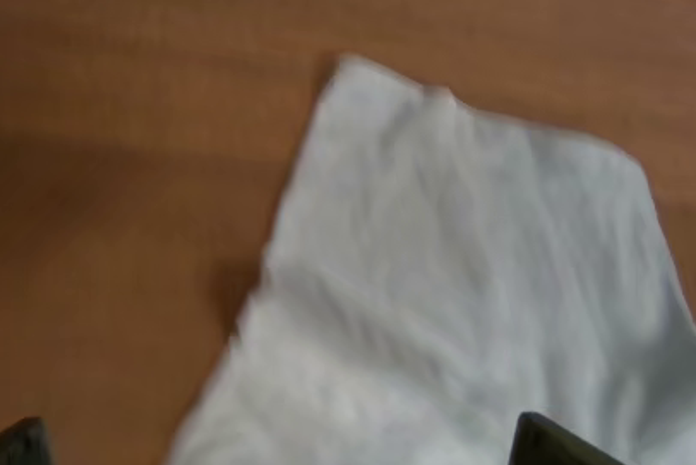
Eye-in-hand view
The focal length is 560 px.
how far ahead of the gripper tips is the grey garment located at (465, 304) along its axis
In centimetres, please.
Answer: The approach-axis offset between the TCP and the grey garment located at (465, 304) is 12.8 cm.
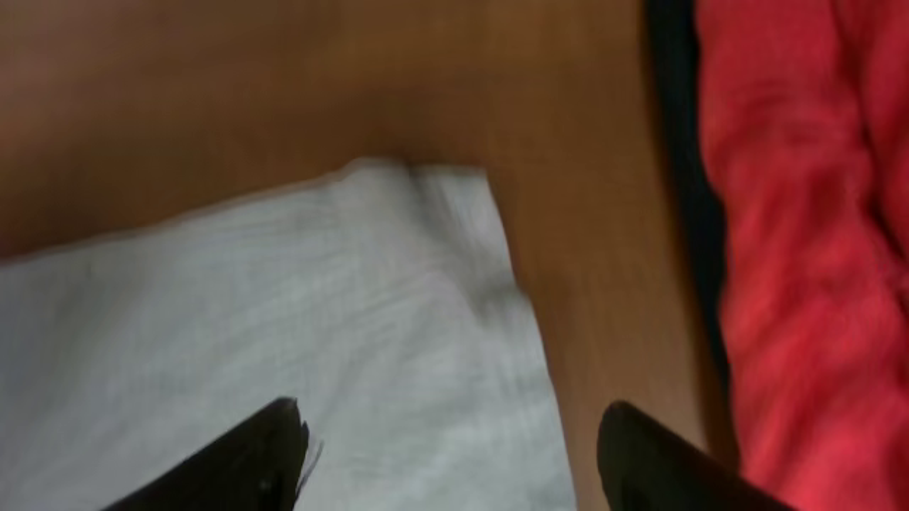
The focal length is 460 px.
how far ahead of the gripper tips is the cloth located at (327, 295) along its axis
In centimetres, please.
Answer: The approach-axis offset between the TCP and the cloth located at (327, 295) is 14.9 cm.
